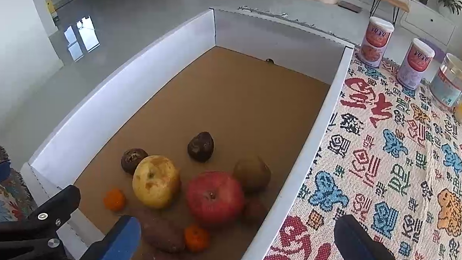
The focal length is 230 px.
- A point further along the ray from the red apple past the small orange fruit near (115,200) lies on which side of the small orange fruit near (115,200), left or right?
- Left
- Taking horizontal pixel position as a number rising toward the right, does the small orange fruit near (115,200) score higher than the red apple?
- No
